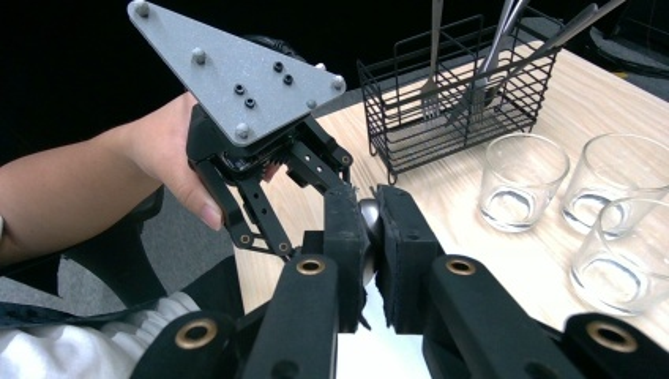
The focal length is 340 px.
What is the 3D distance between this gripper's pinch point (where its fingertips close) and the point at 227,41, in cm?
9.6

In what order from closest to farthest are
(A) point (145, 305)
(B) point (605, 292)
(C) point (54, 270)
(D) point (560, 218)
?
(B) point (605, 292)
(D) point (560, 218)
(A) point (145, 305)
(C) point (54, 270)

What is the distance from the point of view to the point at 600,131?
442mm

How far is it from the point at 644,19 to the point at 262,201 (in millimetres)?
1976

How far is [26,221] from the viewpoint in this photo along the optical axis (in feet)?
1.08

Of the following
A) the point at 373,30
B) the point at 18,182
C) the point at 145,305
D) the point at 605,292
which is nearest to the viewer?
the point at 605,292

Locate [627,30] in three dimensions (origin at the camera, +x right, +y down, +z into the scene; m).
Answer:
(1.316, -0.713, 1.524)

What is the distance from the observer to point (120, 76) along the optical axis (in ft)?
3.03

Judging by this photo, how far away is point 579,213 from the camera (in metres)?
0.35

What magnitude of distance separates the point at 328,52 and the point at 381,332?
89.7 cm

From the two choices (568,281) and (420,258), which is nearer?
(420,258)

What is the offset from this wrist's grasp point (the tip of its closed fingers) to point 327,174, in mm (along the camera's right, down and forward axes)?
(-13, -18, 106)

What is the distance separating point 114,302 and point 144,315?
0.94 m

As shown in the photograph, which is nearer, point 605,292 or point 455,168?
point 605,292

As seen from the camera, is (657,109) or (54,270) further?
(54,270)

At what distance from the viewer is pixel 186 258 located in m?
1.23

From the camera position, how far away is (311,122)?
0.714 ft

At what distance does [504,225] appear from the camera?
365 mm

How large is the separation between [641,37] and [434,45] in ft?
5.65

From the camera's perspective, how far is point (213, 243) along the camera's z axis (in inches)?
49.35

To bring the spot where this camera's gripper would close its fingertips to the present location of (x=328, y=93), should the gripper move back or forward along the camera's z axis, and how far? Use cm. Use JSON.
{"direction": "forward", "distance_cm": 4.7}

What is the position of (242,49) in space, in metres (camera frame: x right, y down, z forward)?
(-0.040, -0.061, 0.148)

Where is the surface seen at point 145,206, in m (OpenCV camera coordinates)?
(-0.236, 0.020, 0.430)

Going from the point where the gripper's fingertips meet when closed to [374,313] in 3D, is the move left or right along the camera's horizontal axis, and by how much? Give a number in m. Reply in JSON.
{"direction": "right", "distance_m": 0.032}

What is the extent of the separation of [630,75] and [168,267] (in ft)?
6.55

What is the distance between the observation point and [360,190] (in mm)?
449

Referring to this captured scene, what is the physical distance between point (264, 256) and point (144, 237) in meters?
1.13
